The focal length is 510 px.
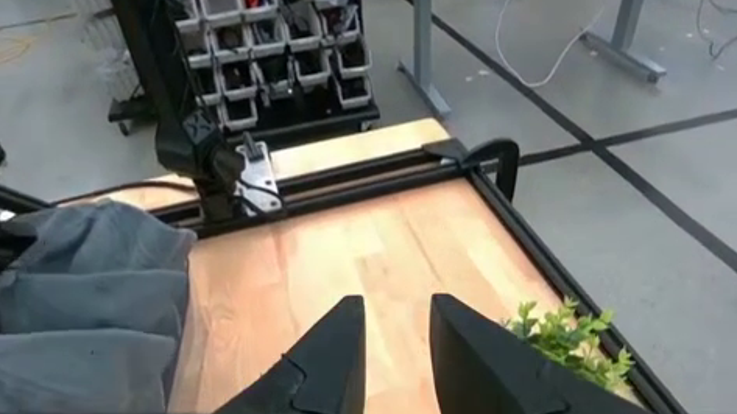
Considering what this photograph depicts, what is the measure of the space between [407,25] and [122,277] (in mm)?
3688

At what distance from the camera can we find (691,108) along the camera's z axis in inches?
102.84

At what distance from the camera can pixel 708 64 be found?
9.746 feet

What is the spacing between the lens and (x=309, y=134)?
255.2 cm

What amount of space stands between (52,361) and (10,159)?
285.9cm

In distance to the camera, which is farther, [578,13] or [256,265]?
[578,13]

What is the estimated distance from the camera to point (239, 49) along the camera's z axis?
2349 millimetres

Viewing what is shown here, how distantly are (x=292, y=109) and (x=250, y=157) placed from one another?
180.9 centimetres

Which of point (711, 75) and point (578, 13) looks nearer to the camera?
point (711, 75)

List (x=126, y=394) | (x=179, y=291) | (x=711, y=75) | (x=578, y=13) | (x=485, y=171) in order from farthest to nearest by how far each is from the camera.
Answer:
(x=578, y=13) → (x=711, y=75) → (x=485, y=171) → (x=179, y=291) → (x=126, y=394)

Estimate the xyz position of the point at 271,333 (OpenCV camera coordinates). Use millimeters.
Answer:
(-113, 148, 576)

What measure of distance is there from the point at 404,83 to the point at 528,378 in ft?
10.146

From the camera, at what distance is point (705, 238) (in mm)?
1873

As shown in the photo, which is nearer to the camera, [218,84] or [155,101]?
[155,101]

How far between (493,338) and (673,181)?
2.431 meters

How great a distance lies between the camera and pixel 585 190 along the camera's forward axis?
2.142 metres

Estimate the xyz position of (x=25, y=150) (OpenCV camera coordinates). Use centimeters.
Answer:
(-186.6, -30.9, 264.3)

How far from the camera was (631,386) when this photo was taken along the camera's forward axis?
49.3 cm

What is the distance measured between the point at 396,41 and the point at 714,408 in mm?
2895

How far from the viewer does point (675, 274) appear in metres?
1.746

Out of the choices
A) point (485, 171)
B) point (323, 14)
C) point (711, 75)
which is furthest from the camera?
point (711, 75)

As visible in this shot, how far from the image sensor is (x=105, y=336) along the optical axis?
1.147 feet

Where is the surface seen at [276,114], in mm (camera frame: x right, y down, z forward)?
(-470, -468, 2559)
